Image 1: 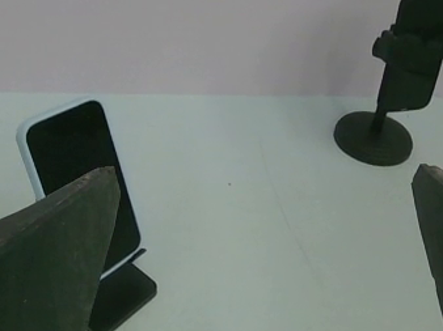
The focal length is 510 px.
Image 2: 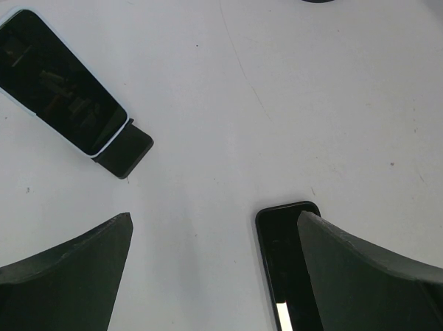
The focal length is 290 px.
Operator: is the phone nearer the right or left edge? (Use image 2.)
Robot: left
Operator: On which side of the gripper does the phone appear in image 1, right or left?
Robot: left
